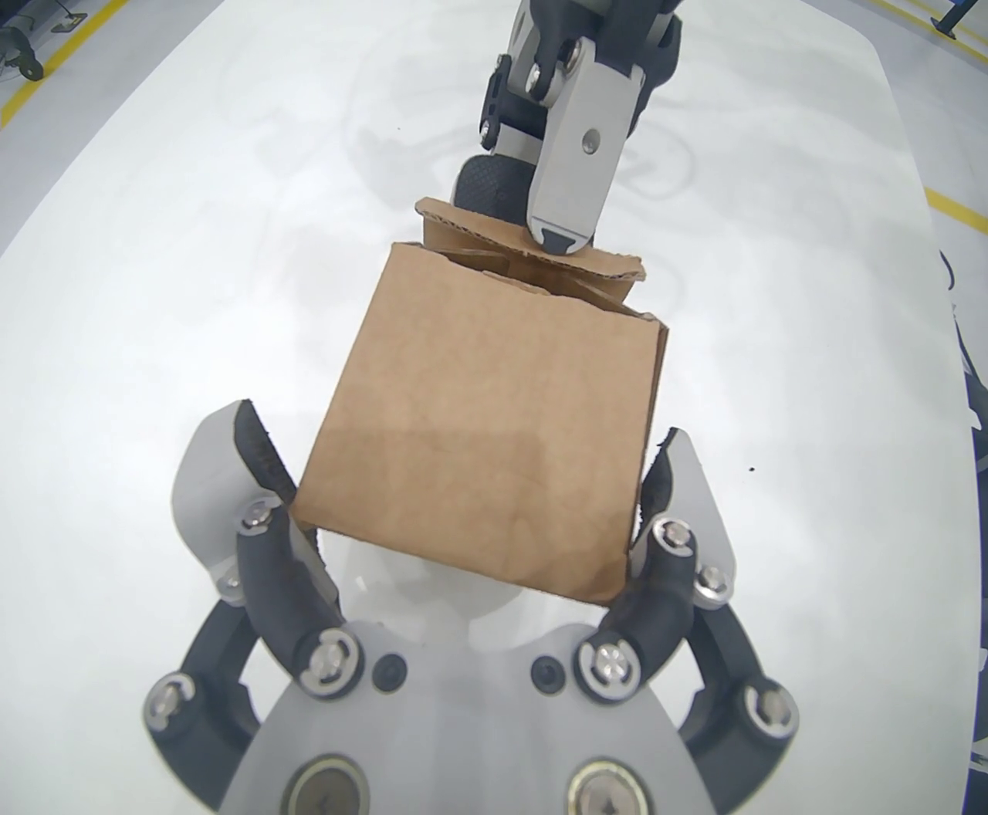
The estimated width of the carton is 8.0 cm.
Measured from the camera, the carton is 9.0 cm away.
